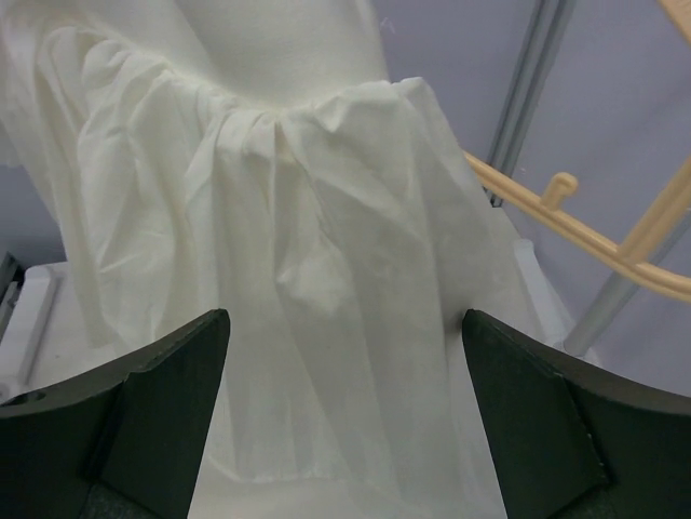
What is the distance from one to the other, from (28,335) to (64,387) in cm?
53.2

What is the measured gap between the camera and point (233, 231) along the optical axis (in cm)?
16.4

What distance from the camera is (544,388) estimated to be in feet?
0.29

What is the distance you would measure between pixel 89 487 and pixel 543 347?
0.10m

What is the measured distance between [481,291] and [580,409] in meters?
0.07

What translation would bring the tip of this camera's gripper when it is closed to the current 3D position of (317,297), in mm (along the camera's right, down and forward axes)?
(-9, -8, -3)

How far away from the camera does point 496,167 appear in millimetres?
621

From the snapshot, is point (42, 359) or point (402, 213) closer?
point (402, 213)

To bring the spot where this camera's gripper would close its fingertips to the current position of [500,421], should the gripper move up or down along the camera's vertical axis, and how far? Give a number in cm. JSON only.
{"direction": "down", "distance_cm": 2.3}

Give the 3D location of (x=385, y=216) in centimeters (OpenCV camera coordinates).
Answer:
(1.1, -1.5, 13.1)

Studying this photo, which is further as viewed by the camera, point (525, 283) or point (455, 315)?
point (525, 283)

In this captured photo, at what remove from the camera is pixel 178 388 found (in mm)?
106

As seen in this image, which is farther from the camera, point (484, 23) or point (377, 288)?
point (484, 23)

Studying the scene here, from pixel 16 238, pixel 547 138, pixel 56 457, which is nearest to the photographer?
pixel 56 457

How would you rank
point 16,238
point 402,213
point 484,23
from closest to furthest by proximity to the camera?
point 402,213, point 484,23, point 16,238

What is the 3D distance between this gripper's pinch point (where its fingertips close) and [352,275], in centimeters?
1.8

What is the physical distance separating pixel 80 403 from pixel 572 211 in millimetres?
546

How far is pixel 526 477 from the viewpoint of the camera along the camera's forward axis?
0.320 feet

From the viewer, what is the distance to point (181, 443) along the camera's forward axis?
108mm

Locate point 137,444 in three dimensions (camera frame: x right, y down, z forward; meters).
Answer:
(-0.044, 0.037, 0.086)

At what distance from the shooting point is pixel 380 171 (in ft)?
0.42

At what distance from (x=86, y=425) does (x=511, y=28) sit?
1.860ft

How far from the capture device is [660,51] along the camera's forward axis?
1.199 feet

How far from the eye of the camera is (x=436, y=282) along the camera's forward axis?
137 millimetres

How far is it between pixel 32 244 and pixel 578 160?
0.73 metres

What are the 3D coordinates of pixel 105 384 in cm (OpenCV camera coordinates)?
(-4.8, 2.3, 8.2)

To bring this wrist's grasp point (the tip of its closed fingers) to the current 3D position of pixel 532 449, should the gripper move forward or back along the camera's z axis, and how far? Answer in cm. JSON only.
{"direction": "back", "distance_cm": 5.5}
